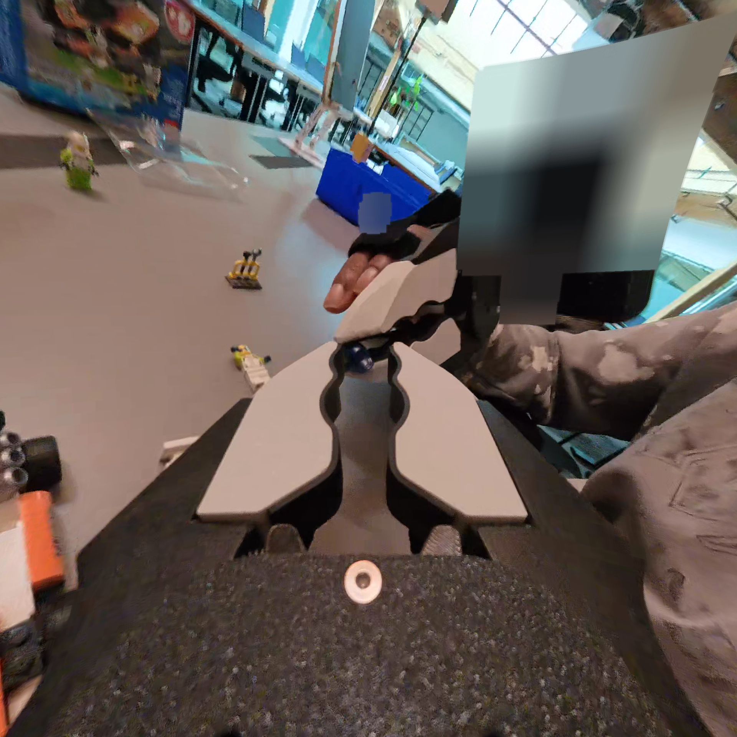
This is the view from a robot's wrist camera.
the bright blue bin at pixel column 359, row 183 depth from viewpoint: 65.9 cm
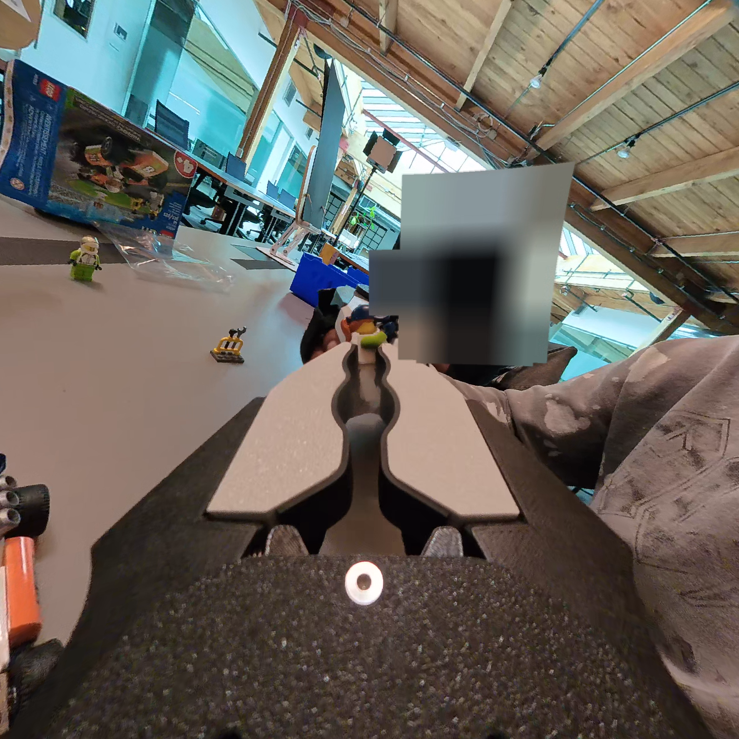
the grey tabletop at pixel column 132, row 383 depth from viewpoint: 23.3 cm
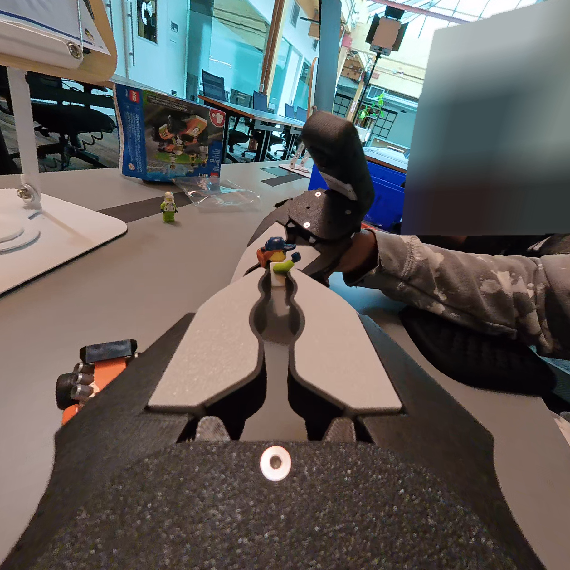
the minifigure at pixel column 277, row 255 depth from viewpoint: 13.5 cm
